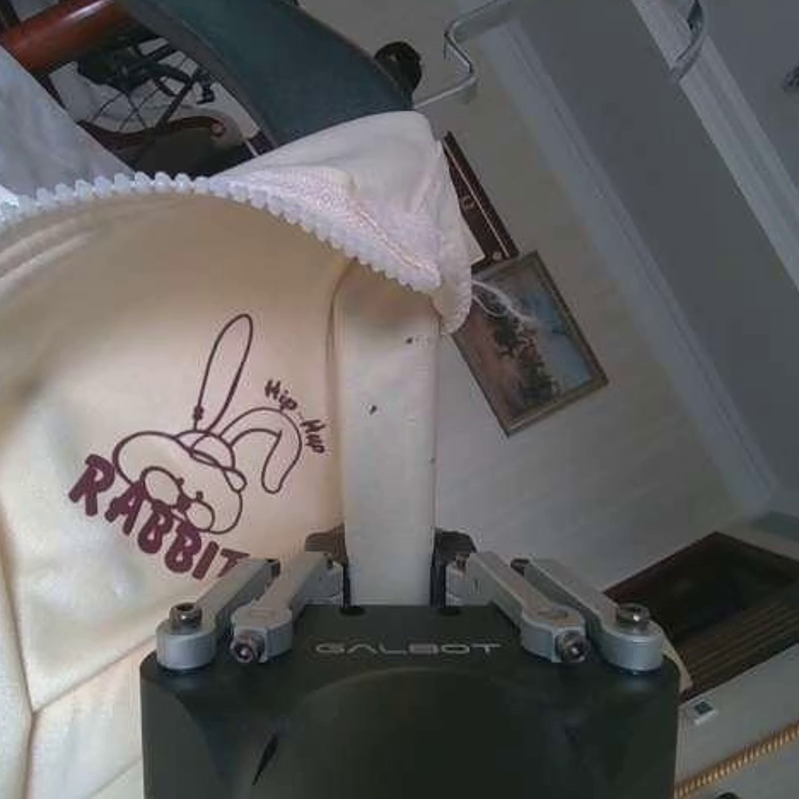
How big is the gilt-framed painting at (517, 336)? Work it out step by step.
Real span ≈ 82.7 cm
Edges: (483, 272), (557, 409)
Span in pixels = √((557 - 483)² + (409 - 272)²) = 156 px
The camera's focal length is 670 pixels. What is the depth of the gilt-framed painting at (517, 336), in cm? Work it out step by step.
Distance from the camera = focal length · real span / span in pixels = 670 · 82.7 / 156 = 355.2 cm
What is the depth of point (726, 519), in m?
3.509
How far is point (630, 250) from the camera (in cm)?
356.6
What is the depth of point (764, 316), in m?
2.876
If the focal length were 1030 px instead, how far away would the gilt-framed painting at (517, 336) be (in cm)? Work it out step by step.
Distance from the camera = focal length · real span / span in pixels = 1030 · 82.7 / 156 = 546.0 cm
